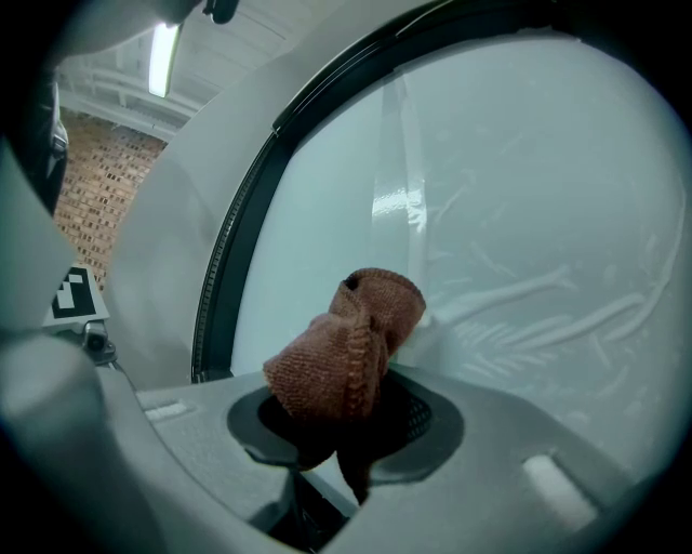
The cloth located at 344,350 vs the point at 439,183: is the first one nearer the camera? Write 1 for yes and 0 for no. 1
What's the depth to the point at 439,382? (Unit: cm) Digits only. 6.6
Need to know if the point at 241,311 is further from the camera than the point at 420,268. Write 1 for yes and 0 for no. 1
Tell me which of the point at 195,303 and the point at 478,206 is more distant from the lens. point at 195,303
